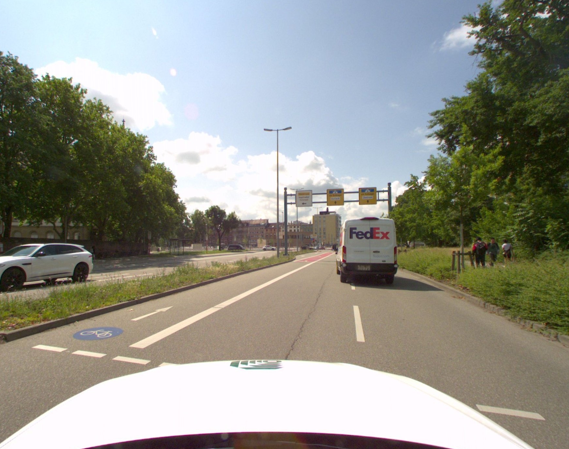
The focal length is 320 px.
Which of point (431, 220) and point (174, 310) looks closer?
point (174, 310)

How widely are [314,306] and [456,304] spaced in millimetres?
3671

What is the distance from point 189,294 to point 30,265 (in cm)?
648

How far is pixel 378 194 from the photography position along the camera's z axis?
3381 centimetres

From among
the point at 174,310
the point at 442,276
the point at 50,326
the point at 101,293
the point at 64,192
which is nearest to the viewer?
the point at 50,326

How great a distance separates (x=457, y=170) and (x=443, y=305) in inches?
267

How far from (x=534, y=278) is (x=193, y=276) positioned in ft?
31.7

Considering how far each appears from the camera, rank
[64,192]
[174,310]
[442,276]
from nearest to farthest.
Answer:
1. [174,310]
2. [442,276]
3. [64,192]

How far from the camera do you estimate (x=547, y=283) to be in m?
6.03

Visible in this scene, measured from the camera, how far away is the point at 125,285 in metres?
7.89

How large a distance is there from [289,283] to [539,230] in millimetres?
15685

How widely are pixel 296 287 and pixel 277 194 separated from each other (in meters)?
24.8

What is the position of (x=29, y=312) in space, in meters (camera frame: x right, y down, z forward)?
(-4.80, 1.62, 5.35)

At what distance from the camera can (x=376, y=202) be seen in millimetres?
33686

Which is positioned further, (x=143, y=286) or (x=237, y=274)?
(x=237, y=274)

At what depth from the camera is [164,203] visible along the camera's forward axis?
44.1m

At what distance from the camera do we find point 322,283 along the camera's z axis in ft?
39.4

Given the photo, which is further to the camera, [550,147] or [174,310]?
[550,147]

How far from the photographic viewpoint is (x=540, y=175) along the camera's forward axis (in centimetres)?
2324

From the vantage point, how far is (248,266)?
1689cm

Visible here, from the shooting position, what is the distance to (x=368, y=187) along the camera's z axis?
33.9 metres

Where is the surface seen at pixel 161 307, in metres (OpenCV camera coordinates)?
(-2.80, 1.86, 6.76)

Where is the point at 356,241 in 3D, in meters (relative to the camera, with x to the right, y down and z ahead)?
(2.57, 0.62, 11.96)
